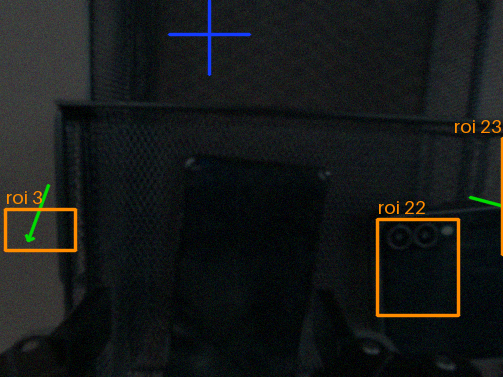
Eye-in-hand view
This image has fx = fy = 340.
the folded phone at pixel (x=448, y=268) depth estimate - 17 centimetres
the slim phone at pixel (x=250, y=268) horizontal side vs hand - Right
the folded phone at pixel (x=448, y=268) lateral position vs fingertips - Right 12 centimetres
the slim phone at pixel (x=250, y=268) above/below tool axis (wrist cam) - Up 1 centimetre
